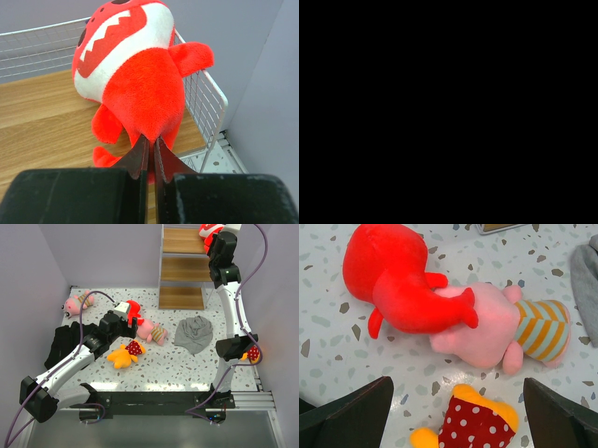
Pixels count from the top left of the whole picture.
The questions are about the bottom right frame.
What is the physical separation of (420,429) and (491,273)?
268 millimetres

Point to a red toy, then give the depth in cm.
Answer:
(393, 286), 29.0 cm

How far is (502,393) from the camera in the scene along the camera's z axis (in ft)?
1.121

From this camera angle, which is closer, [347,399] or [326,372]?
[347,399]

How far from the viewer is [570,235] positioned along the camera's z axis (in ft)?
1.409

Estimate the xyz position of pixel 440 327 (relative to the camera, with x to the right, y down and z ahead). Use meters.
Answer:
(-0.008, -0.010, 0.276)

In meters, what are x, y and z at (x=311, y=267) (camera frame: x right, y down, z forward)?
(-0.221, -0.111, 0.408)

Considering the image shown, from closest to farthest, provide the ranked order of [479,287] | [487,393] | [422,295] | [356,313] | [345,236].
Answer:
[422,295]
[479,287]
[487,393]
[356,313]
[345,236]

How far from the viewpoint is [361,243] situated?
30.8 centimetres

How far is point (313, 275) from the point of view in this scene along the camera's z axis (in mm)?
403

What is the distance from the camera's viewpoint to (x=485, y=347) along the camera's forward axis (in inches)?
11.63

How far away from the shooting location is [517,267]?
1.337 feet

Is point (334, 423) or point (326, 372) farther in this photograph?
point (326, 372)

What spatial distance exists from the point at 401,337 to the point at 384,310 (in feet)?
0.260

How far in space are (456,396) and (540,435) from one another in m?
0.195

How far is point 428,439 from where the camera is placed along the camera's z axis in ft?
0.939

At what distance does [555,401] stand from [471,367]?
0.260 m

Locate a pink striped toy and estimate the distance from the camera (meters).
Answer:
(497, 325), 0.288 meters

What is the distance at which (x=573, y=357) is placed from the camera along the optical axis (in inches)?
14.06
